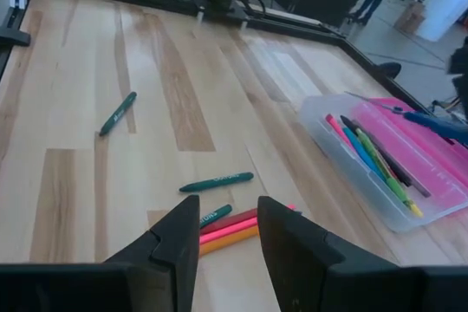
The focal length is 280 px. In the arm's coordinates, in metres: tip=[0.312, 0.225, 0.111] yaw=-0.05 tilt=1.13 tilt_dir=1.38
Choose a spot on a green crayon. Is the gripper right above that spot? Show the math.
Green crayon: at (129, 100)
Spot straight below the gripper: (164, 303)
Gap right in the picture ≈ -0.064 m
Gap up in the picture ≈ 0.223 m
Picture right, in the arm's axes = (cos(yaw), sin(yaw)) = (cos(-0.05), sin(-0.05)) = (0.999, -0.050)
Picture up, in the arm's axes = (-sin(yaw), cos(yaw)) = (0.050, 0.999)
Move = gap right × picture right + gap up × picture up = -0.064 × (0.999, -0.050) + 0.223 × (0.050, 0.999) = (-0.053, 0.226) m
Target = tip + move = (0.312, 0.225) + (-0.053, 0.226) = (0.259, 0.451) m
Length of the move = √((-0.053)² + 0.226²) = 0.232 m
Lined up (within 0.02 m)? 0.232 ≥ 0.02, so no
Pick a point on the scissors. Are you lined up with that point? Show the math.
Scissors: at (453, 131)
Spot straight below the gripper: (164, 303)
Gap right in the picture ≈ 0.264 m
Gap up in the picture ≈ 0.155 m
Picture right, in the arm's axes = (cos(yaw), sin(yaw)) = (cos(-0.05), sin(-0.05)) = (0.999, -0.050)
Picture up, in the arm's axes = (-sin(yaw), cos(yaw)) = (0.050, 0.999)
Move = gap right × picture right + gap up × picture up = 0.264 × (0.999, -0.050) + 0.155 × (0.050, 0.999) = (0.271, 0.142) m
Target = tip + move = (0.312, 0.225) + (0.271, 0.142) = (0.583, 0.367) m
Length of the move = √(0.271² + 0.142²) = 0.306 m
Lined up (within 0.02 m)? 0.306 ≥ 0.02, so no
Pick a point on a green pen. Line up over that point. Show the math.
Green pen: at (243, 177)
Spot straight below the gripper: (164, 303)
Gap right in the picture ≈ 0.073 m
Gap up in the picture ≈ 0.133 m
Picture right, in the arm's axes = (cos(yaw), sin(yaw)) = (cos(-0.05), sin(-0.05)) = (0.999, -0.050)
Picture up, in the arm's axes = (-sin(yaw), cos(yaw)) = (0.050, 0.999)
Move = gap right × picture right + gap up × picture up = 0.073 × (0.999, -0.050) + 0.133 × (0.050, 0.999) = (0.080, 0.129) m
Target = tip + move = (0.312, 0.225) + (0.080, 0.129) = (0.392, 0.354) m
Length of the move = √(0.080² + 0.129²) = 0.152 m
Lined up before moving (within 0.02 m)? 0.152 ≥ 0.02, so no
